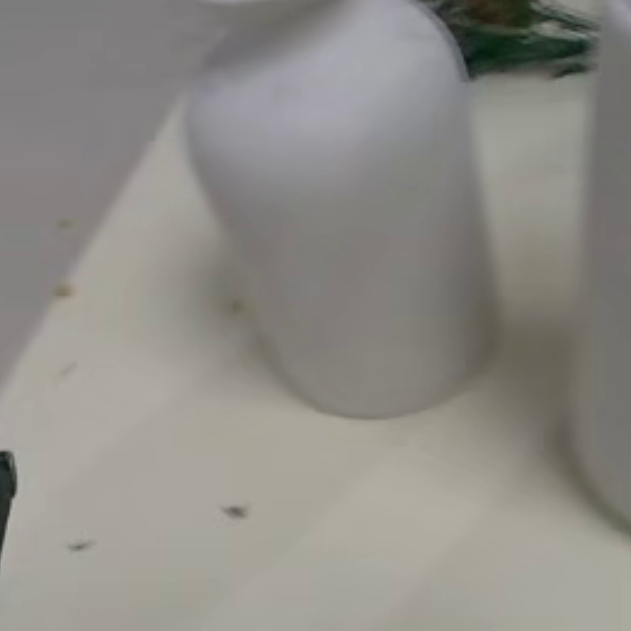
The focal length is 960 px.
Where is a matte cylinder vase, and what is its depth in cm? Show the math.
Position in the image: (326, 115)
Edges: (198, 176), (470, 141)
Apparent size = √((470 - 198)² + (176 - 141)²) = 274 px
Real size ≈ 6.5 cm
Depth = focal length · real size / apparent size = 960 · 6.5 / 274 = 22.8 cm
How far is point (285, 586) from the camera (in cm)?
25.5
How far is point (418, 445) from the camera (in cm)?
27.2
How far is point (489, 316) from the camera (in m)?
0.269
